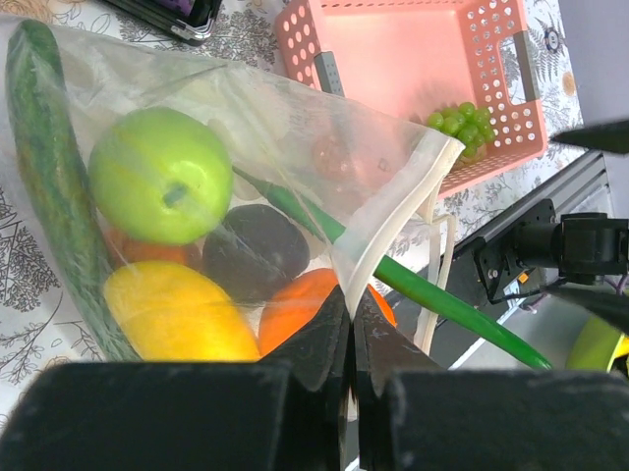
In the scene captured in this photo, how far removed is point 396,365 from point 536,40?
2.337 ft

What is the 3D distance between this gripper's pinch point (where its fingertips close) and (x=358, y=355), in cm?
6.3

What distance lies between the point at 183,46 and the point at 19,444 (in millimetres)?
375

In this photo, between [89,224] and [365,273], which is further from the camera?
[89,224]

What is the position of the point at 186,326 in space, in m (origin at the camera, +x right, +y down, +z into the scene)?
(-0.063, 0.045, 0.217)

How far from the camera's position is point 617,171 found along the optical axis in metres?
0.726

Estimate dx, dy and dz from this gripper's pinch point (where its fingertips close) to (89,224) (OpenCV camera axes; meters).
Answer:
(-0.134, -0.026, 0.093)

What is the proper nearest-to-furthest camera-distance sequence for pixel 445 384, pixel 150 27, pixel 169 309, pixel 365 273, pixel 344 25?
pixel 445 384 → pixel 365 273 → pixel 169 309 → pixel 150 27 → pixel 344 25

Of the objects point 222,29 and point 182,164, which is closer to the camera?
point 182,164

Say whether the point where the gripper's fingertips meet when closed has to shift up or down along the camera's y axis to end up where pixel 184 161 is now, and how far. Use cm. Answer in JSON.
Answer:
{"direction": "up", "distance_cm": 6.0}

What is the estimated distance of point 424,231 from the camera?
0.496 metres

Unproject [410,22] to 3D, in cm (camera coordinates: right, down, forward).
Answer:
(11.2, -24.9, 48.4)

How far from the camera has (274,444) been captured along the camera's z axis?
33 millimetres

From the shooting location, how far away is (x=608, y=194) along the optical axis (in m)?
0.745

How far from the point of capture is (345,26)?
0.439 metres

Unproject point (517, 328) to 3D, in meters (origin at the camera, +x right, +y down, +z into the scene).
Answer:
(0.300, 0.137, 0.593)

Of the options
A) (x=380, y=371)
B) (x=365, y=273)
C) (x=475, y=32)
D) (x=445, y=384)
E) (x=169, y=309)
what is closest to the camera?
(x=445, y=384)

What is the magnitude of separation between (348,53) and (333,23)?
32 millimetres

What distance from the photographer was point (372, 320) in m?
0.106

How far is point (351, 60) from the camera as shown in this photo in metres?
0.442

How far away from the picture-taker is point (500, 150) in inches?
20.59

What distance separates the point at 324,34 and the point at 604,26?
593 mm

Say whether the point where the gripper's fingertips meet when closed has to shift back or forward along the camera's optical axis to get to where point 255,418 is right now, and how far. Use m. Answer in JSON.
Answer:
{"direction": "back", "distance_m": 0.116}

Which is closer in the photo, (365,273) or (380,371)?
(380,371)

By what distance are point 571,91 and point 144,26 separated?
663 mm

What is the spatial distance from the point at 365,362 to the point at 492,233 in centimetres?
53.3

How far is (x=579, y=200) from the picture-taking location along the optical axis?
687mm
